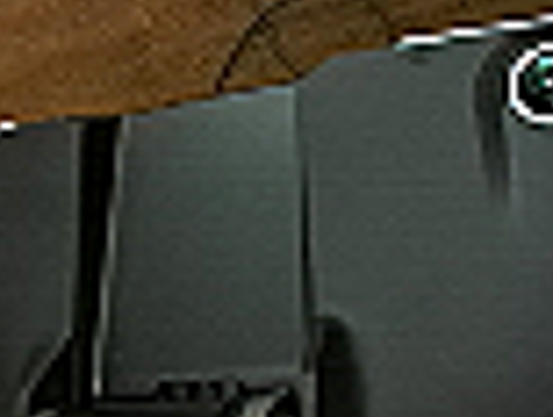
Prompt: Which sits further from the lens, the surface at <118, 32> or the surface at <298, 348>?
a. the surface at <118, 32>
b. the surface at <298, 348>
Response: a. the surface at <118, 32>

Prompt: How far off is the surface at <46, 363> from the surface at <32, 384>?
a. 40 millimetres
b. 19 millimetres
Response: b. 19 millimetres

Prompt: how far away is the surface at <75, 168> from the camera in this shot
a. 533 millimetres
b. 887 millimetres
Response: a. 533 millimetres

